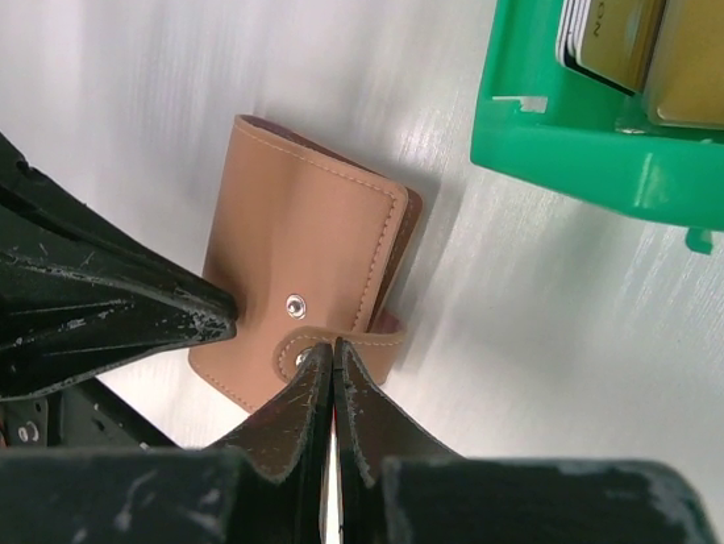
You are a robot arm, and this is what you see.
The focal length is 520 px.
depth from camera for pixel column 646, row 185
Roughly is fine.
Estimated at 7 centimetres.
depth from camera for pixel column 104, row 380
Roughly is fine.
Estimated at 29 centimetres.
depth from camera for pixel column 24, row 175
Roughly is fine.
Estimated at 15 centimetres.
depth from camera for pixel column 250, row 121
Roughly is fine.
Estimated at 19 centimetres.
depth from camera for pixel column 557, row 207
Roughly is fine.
Estimated at 15 centimetres.
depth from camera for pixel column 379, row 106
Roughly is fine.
Estimated at 17 centimetres.
